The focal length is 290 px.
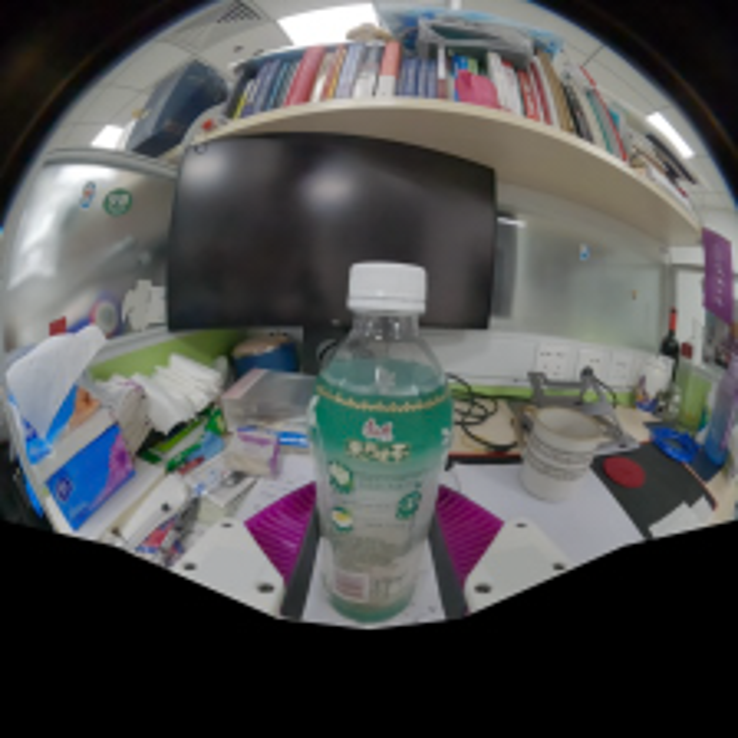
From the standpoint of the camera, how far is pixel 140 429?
0.249 meters

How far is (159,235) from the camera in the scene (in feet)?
1.085

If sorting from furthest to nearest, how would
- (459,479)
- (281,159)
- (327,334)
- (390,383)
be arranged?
(327,334) → (281,159) → (459,479) → (390,383)

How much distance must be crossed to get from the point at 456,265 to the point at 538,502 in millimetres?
377

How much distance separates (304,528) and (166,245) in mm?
475

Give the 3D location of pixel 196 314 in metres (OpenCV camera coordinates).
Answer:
(-0.269, -0.083, 0.383)

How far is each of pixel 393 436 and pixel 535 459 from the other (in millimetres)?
252

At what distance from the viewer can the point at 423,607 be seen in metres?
0.150

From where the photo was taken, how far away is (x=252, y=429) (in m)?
0.366

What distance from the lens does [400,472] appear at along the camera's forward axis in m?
0.099

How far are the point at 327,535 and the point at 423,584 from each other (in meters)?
0.116

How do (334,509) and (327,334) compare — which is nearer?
(334,509)

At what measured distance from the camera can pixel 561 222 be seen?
46.9cm

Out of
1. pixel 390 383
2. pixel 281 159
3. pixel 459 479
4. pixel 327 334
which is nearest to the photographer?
pixel 390 383

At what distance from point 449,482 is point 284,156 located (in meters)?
0.508

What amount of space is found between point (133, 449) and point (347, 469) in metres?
0.305

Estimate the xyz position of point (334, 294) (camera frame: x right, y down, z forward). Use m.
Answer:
(-0.054, -0.111, 0.425)

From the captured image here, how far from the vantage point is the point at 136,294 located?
30.8 cm

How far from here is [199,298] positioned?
37.7cm

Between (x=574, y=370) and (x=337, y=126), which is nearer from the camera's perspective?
(x=337, y=126)

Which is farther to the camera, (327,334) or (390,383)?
(327,334)

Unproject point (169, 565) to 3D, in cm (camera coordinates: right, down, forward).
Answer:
(-16.5, 16.2, 14.4)

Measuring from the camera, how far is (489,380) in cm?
56.2
